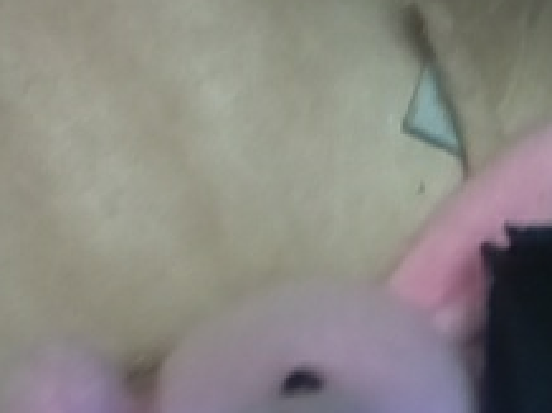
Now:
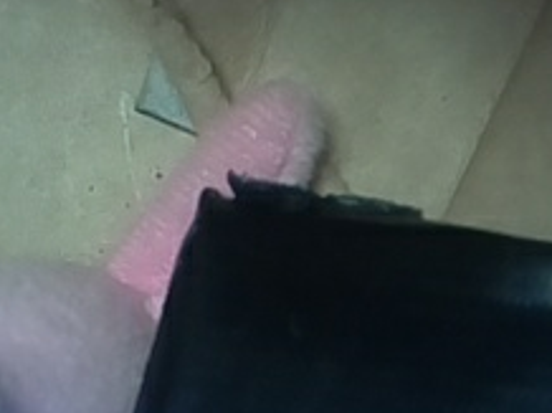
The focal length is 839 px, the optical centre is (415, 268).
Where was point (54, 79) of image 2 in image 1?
[330, 99]
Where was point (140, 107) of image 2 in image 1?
[408, 126]
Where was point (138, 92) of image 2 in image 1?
[405, 112]
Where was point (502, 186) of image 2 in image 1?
out of view
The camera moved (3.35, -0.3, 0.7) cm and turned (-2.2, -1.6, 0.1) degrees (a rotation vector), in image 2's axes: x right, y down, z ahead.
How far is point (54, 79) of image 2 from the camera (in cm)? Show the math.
Same point in image 1: (330, 99)
Lens distortion: too large to triangulate
Estimated depth ≈ 9.4 cm
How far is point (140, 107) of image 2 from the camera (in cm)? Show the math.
Same point in image 1: (408, 126)
Lens distortion: small
Without the rotation = (408, 126) rotated by (2.2, 1.6, -0.1) degrees = (431, 93)
Disparity in x = 431 - 140 = 291 px
Pixels from centre = 431 - 415 = 16 px
Depth = (focal length · move right - pixels from centre · move ahead) / disparity = (839 · 3.35 - 16 · 0.7) / 291 = (2810.65 - 11.2) / 291 = 2799.45 / 291 = 9.6 cm
